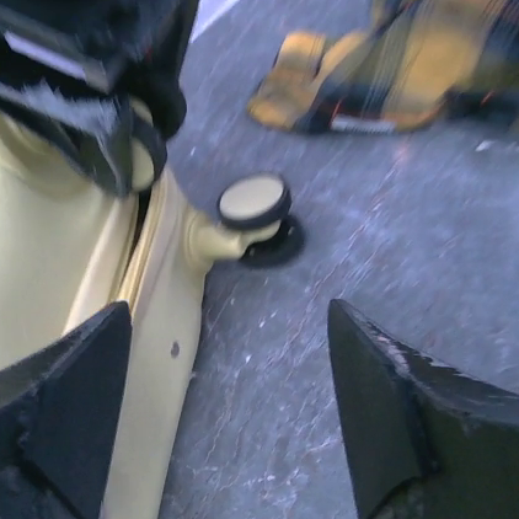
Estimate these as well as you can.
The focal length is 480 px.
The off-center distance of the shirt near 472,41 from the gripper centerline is 166 millimetres to the right.
